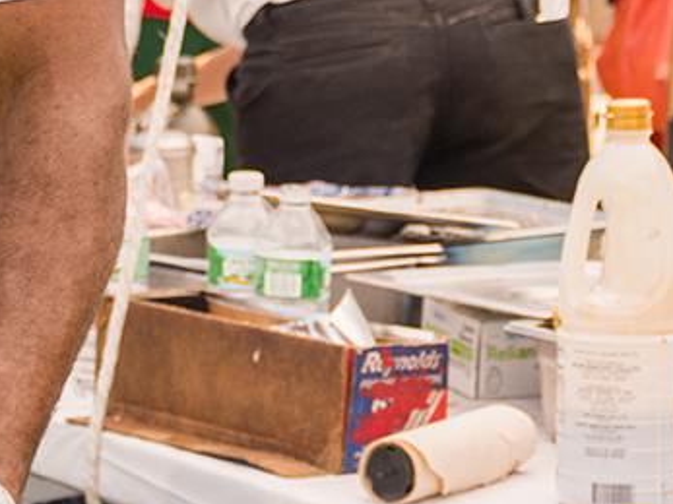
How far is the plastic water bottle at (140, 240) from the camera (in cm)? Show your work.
Edge pixels: (148, 163), (128, 283)
True size ≈ 19.9 cm
Apparent size = √((148 - 128)² + (283 - 163)²) = 122 px
Focal length ≈ 1810 px
Distance from the camera = focal length × true size / apparent size = 1810 × 19.9 / 122 = 295.2 cm
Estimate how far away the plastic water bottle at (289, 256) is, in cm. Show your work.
Edge pixels: (296, 184), (290, 306)
True size ≈ 17.8 cm
Apparent size = √((296 - 290)² + (306 - 184)²) = 122 px
Distance from the camera = focal length × true size / apparent size = 1810 × 17.8 / 122 = 264.1 cm
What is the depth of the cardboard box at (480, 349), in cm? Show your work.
Edge pixels: (423, 300), (537, 394)
True size ≈ 21.3 cm
Apparent size = √((537 - 423)² + (394 - 300)²) = 148 px
Distance from the camera = focal length × true size / apparent size = 1810 × 21.3 / 148 = 260.5 cm
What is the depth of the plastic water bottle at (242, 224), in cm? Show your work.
Edge pixels: (249, 169), (223, 290)
True size ≈ 19.4 cm
Apparent size = √((249 - 223)² + (290 - 169)²) = 124 px
Distance from the camera = focal length × true size / apparent size = 1810 × 19.4 / 124 = 283.2 cm
